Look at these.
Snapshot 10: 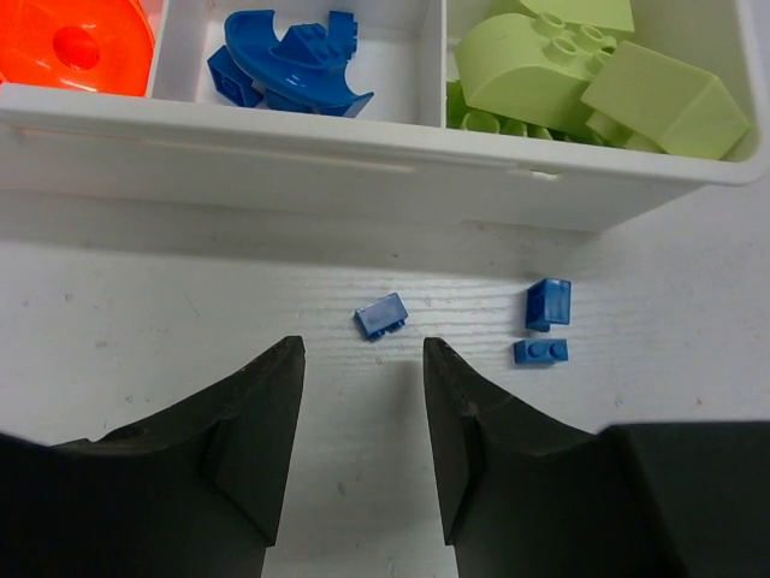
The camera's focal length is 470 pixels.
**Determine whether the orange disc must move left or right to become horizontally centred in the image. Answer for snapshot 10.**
right

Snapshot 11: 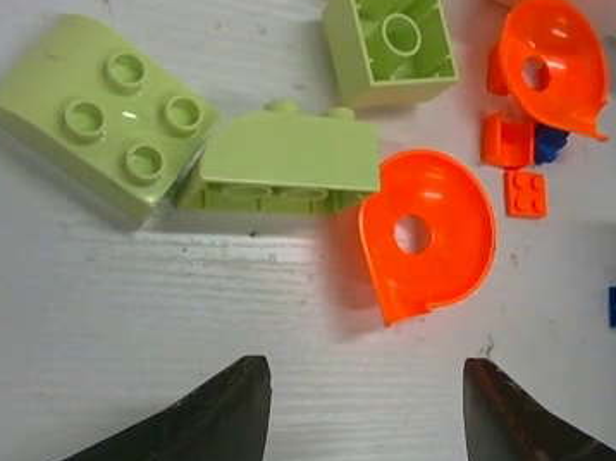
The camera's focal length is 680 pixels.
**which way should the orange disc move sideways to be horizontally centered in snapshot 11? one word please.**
left

